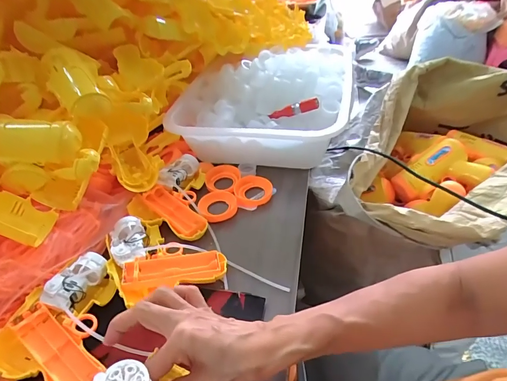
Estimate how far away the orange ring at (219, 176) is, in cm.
53.4
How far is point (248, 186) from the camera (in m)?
0.50
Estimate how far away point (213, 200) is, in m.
0.48
